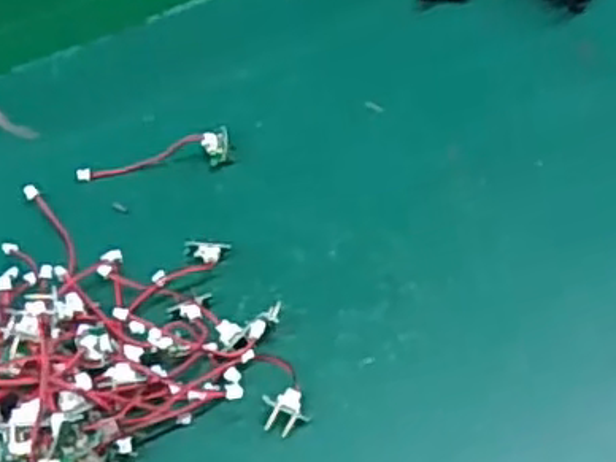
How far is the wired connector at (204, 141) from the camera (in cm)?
36.4
